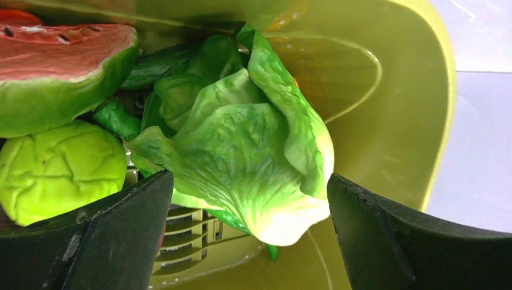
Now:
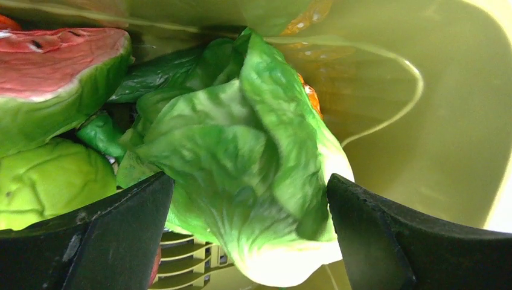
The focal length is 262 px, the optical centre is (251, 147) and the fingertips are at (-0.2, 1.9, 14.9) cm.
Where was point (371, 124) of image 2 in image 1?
[344, 106]
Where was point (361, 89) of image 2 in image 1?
[334, 76]
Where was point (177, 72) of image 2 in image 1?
[177, 63]
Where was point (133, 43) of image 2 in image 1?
[139, 38]
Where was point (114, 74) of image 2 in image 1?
[127, 63]
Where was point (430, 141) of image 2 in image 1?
[390, 116]
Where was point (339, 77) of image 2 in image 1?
[316, 66]
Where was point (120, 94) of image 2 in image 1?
[129, 82]
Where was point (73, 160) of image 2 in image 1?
[93, 137]
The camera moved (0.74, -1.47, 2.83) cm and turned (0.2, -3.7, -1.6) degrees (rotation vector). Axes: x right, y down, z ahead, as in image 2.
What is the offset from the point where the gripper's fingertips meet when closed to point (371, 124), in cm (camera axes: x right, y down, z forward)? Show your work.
Match in image 1: (344, 106)
Lens distortion: small
Without the rotation = (344, 106) rotated by (-0.2, 3.7, 1.6) degrees = (365, 109)
Shift in y = 109 - 124 = -15 px
Pixels from centre = 109 - 147 = -38 px
Depth = (focal length * move down - pixels from centre * move ahead) / shift = (262 * (-1.47) - (-38) * 2.83) / (-15) = (-385.14 - (-107.54)) / (-15) = -277.6 / (-15) = 18.5 cm
Right of the camera = (x - centre x) * depth / focal length = (371 - 251) * 18.5 / 262 = 8.5 cm
Down from the camera = (y - centre y) * depth / focal length = (124 - 147) * 18.5 / 262 = -1.6 cm
Offset = (right, down, depth) - fingertips = (8.5, -1.6, 18.5) - (-0.2, 1.9, 14.9) = (8.7, -3.5, 3.6) cm
Between the fingers? no
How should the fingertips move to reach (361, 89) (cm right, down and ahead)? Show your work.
Match in image 1: (334, 76)
Lens distortion: small
Without the rotation = (334, 76) rotated by (-0.2, 3.7, 1.6) degrees = (355, 78)
Shift in y = 78 - 89 = -11 px
Pixels from centre = 78 - 147 = -69 px
Depth = (focal length * move down - pixels from centre * move ahead) / shift = (262 * (-1.47) - (-69) * 2.83) / (-11) = (-385.14 - (-195.27)) / (-11) = -189.87 / (-11) = 17.3 cm
Right of the camera = (x - centre x) * depth / focal length = (361 - 251) * 17.3 / 262 = 7.3 cm
Down from the camera = (y - centre y) * depth / focal length = (89 - 147) * 17.3 / 262 = -3.8 cm
Offset = (right, down, depth) - fingertips = (7.3, -3.8, 17.3) - (-0.2, 1.9, 14.9) = (7.5, -5.7, 2.4) cm
Between the fingers? no
